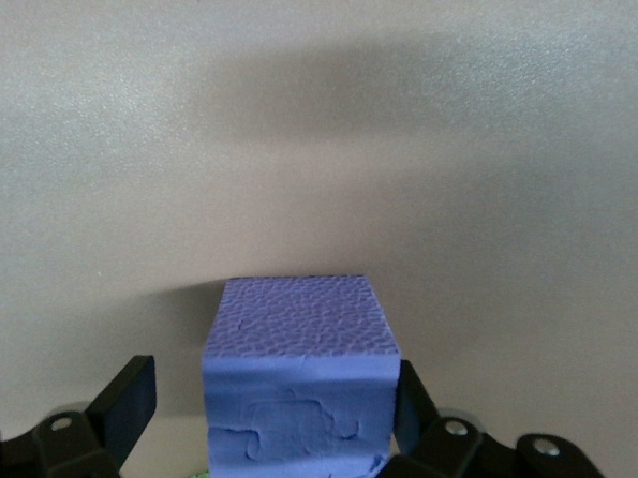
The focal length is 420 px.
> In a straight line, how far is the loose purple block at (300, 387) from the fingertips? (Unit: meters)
~0.041 m
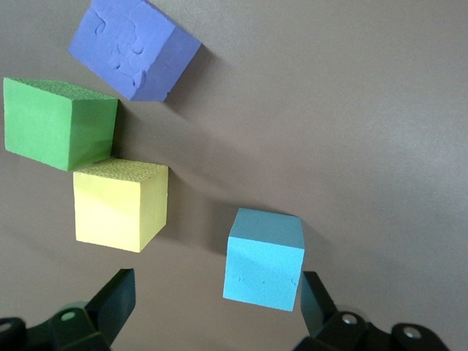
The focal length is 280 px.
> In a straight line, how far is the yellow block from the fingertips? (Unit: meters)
~0.114 m
